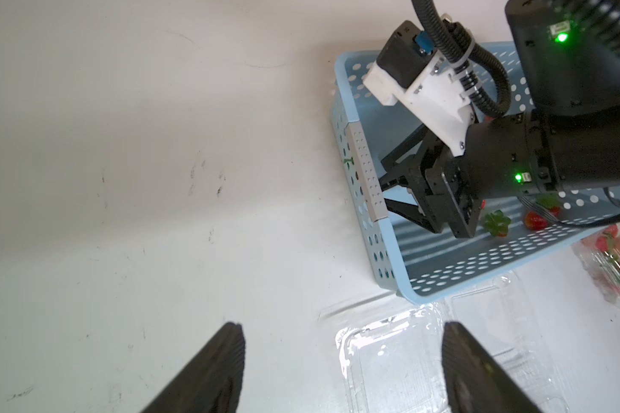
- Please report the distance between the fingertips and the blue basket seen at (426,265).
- 23.0 cm
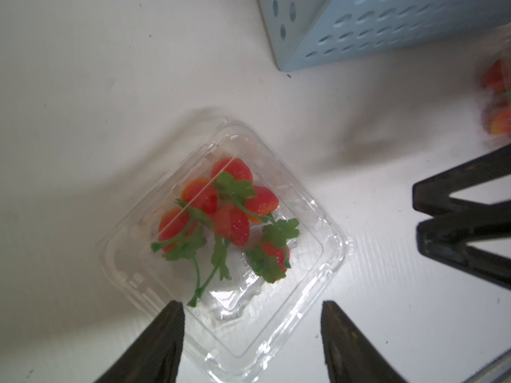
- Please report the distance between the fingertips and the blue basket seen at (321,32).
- 13.9 cm
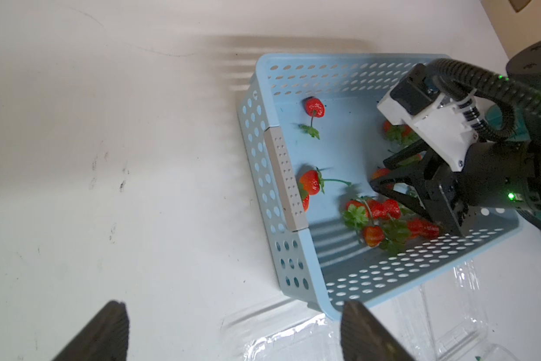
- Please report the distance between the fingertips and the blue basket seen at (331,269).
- 24.7 cm
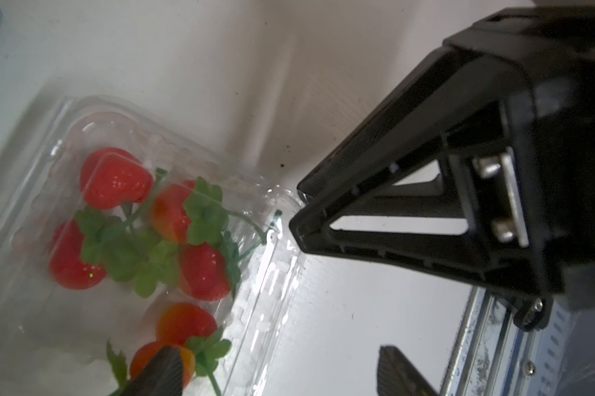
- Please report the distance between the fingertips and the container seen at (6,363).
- 10.5 cm
